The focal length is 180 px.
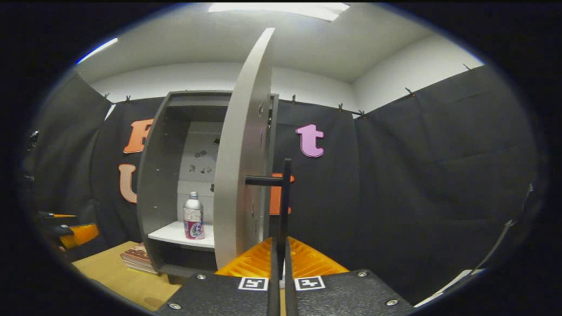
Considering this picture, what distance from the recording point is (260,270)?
75 millimetres

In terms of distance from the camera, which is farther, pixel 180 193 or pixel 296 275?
pixel 180 193

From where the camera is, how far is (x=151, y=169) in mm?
367

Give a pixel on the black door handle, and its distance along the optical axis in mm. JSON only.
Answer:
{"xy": [285, 205], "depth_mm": 117}

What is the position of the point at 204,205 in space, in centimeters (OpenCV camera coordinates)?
(-27.6, 19.0, 55.2)

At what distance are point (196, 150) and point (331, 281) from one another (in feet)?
2.073

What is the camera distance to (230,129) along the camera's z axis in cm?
12.0

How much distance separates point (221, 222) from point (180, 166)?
55.7 centimetres

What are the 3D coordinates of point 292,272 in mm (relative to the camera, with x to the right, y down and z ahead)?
(7, 70, 75)

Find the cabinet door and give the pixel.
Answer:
(243, 157)

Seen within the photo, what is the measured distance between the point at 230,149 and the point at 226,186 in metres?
0.029

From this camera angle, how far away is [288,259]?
0.299ft

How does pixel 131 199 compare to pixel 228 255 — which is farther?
pixel 131 199

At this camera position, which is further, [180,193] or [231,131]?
[180,193]

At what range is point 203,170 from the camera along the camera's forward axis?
1.891 feet

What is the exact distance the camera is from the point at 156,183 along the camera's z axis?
38.9 cm

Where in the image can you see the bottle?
(193, 216)

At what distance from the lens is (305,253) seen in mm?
98

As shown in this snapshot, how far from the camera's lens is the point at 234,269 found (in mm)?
75

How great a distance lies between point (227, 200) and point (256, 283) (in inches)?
2.44
